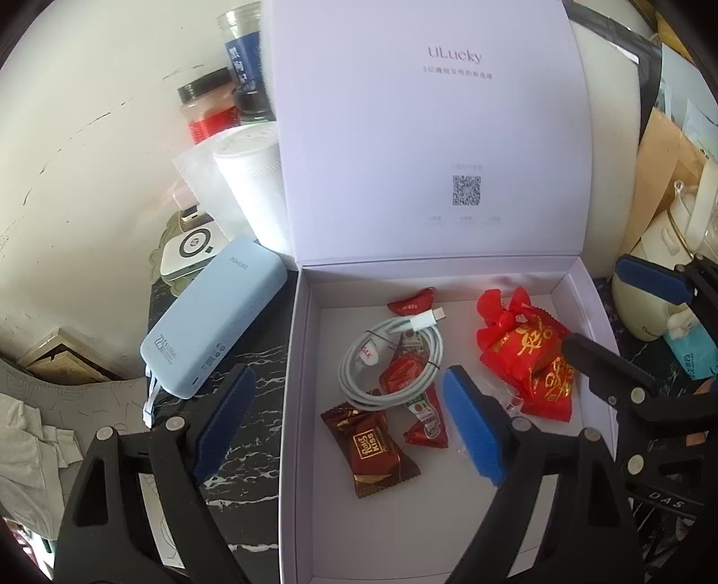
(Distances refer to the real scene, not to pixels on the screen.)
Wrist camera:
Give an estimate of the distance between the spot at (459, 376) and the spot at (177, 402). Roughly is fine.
23 centimetres
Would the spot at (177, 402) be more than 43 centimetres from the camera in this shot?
Nope
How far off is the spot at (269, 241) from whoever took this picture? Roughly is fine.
23 centimetres
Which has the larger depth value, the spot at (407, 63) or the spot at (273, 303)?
The spot at (273, 303)
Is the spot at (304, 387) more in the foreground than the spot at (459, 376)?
Nope
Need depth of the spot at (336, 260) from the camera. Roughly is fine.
18 centimetres
